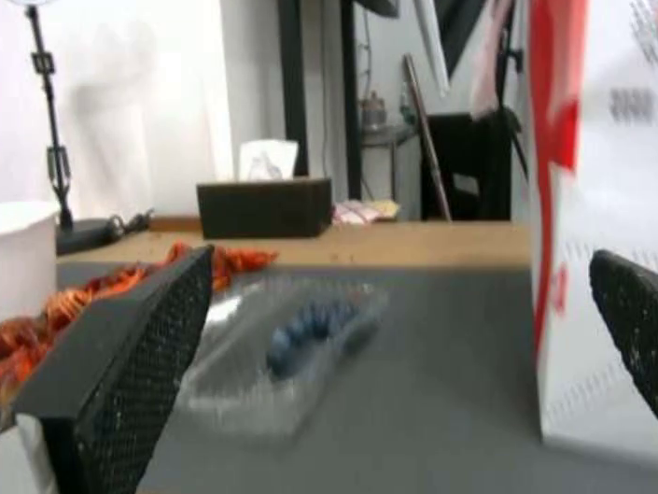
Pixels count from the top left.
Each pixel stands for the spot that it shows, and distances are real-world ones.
The point at column 69, row 121 and the point at column 146, row 107 sit about 7.9 inches from each other.
Of the point at column 146, row 107 and the point at column 539, row 183, the more distant from the viewpoint is the point at column 146, row 107.
From the camera's viewpoint, the closer of the point at column 344, row 40 and the point at column 573, row 358 is the point at column 573, row 358.
Looking through the camera, the point at column 91, row 17 is about 38.1 inches away.
